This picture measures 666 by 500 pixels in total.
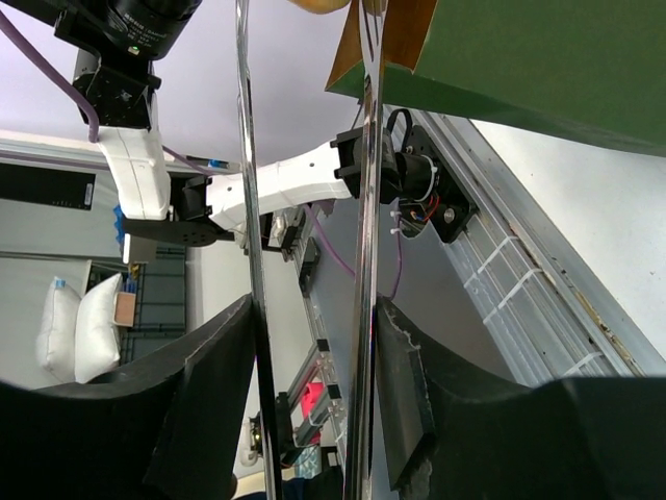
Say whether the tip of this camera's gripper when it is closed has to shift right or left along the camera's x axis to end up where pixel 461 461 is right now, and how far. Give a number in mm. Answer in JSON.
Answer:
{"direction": "right", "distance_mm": 24}

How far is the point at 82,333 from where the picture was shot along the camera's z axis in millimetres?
2322

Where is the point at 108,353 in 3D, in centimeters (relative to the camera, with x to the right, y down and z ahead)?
(-122.8, 53.2, 221.0)

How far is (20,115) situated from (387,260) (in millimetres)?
662

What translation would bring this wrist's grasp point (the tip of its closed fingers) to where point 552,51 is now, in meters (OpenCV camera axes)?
(0.098, -0.102, 0.019)

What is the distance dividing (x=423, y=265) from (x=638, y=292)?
0.299 meters

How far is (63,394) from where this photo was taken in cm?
4.5

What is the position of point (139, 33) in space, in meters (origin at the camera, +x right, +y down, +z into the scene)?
(-0.148, -0.170, 0.309)

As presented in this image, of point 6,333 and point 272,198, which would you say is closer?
point 272,198

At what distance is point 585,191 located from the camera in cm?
37.6

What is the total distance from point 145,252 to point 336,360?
1.897 ft

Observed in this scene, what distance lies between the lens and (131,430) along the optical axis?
0.179ft

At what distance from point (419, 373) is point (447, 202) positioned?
499 millimetres

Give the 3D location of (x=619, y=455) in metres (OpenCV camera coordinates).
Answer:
(0.022, 0.015, 0.030)

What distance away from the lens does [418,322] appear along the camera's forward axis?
60.6cm

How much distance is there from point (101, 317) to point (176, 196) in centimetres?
218.0

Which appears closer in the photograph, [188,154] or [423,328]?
[423,328]

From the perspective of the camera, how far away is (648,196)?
32.5 cm

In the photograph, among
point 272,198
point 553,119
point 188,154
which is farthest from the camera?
point 188,154

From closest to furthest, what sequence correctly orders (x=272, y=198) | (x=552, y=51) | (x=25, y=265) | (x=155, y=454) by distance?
(x=155, y=454) → (x=552, y=51) → (x=272, y=198) → (x=25, y=265)

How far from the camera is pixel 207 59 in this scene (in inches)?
26.92

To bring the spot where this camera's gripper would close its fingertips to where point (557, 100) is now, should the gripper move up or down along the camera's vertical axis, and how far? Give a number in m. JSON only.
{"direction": "up", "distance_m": 0.086}

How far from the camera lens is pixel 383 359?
0.115m

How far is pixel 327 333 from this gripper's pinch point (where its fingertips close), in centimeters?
79.0

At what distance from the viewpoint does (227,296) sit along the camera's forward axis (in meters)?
2.862

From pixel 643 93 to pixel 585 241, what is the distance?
0.694 feet

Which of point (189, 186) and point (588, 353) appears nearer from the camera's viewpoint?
point (588, 353)
